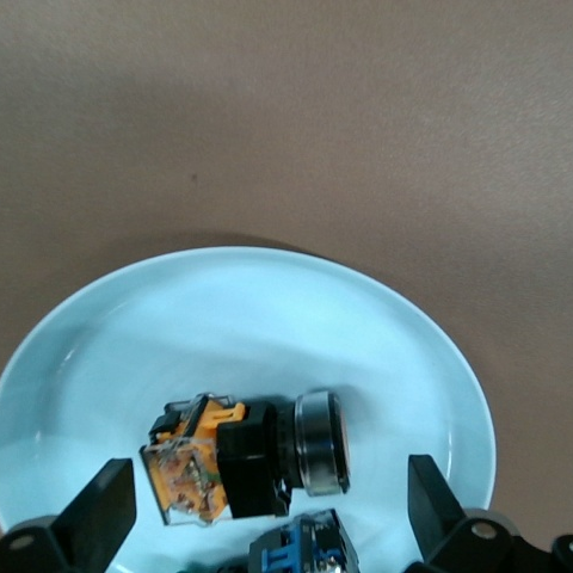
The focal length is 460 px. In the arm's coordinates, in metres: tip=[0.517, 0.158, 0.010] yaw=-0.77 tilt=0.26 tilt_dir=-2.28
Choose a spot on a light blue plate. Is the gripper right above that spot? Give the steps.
Light blue plate: at (240, 321)
Spot straight below the gripper: (274, 466)
Error right in the image ≈ -0.011 m
Error up in the image ≈ 0.048 m
Image right, in the arm's axes = (cos(yaw), sin(yaw)) = (cos(-0.77), sin(-0.77)) = (0.718, -0.696)
Image up, in the arm's axes = (-sin(yaw), cos(yaw)) = (0.696, 0.718)
Move = error right * image right + error up * image up = -0.011 * (0.718, -0.696) + 0.048 * (0.696, 0.718) = (0.026, 0.042) m
Goal = tip + move = (0.517, 0.158) + (0.026, 0.042) = (0.543, 0.200) m
Distance to move = sqrt(0.026^2 + 0.042^2) = 0.049 m
Lined up (within 0.02 m)? 0.049 >= 0.02, so no
